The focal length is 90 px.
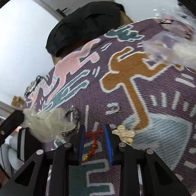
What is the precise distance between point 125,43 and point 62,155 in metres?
0.270

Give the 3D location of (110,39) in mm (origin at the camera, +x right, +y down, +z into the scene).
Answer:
(41, -185, 249)

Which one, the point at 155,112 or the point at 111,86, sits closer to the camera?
the point at 155,112

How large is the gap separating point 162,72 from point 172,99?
54 millimetres

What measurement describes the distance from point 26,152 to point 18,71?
76.78 inches

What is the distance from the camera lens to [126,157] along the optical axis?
0.194ft

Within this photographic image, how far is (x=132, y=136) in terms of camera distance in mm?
117

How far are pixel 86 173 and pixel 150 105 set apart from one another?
156 mm

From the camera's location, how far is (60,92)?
268mm

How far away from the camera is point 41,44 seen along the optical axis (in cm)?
113.7

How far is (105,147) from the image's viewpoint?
13.1 centimetres

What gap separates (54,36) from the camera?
40.7 centimetres

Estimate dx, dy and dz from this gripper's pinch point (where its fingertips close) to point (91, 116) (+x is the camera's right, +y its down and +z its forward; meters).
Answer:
(-0.008, -0.011, 0.046)

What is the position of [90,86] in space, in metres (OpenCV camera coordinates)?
(-0.018, -0.026, 0.207)

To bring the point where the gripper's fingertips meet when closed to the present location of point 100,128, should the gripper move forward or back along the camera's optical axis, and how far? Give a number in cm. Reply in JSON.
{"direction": "forward", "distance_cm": 2.4}

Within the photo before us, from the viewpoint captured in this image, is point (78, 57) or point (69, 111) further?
point (78, 57)

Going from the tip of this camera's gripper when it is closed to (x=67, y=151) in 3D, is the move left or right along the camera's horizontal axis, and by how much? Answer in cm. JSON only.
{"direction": "left", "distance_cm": 2.0}

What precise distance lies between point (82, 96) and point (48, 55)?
1.598 metres

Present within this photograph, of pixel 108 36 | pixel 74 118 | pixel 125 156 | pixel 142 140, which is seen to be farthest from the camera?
pixel 108 36

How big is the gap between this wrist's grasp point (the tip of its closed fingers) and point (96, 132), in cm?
2.7

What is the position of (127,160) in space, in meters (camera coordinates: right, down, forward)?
(0.023, 0.046, 0.056)

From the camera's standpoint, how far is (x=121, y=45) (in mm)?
218

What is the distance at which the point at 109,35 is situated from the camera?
251 mm

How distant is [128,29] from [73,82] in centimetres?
24.4

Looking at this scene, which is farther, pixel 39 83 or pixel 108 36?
pixel 39 83

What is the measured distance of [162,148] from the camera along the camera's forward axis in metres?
0.087

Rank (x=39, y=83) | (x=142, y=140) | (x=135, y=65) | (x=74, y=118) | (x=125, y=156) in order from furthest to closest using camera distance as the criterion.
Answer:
(x=39, y=83) → (x=74, y=118) → (x=135, y=65) → (x=142, y=140) → (x=125, y=156)
